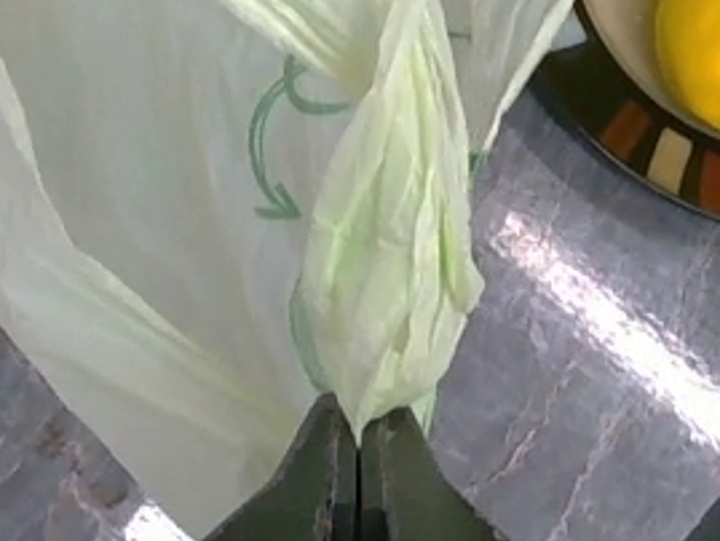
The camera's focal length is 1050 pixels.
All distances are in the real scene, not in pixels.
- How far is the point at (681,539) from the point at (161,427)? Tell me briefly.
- Somewhere around 24.2cm.
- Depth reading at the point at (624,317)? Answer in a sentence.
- I'd estimate 37.0cm.
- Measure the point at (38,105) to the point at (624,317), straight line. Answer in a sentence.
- They're about 24.4cm apart.
